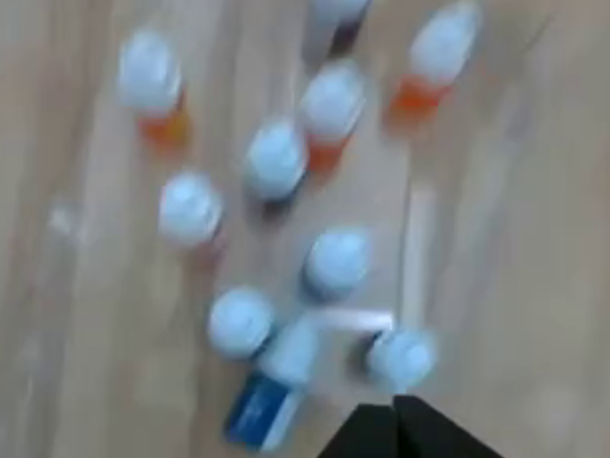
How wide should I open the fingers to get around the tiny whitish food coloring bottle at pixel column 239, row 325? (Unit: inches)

0.7 in

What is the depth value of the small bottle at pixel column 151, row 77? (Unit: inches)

6.8 in

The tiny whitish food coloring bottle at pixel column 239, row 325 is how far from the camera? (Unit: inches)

6.8 in

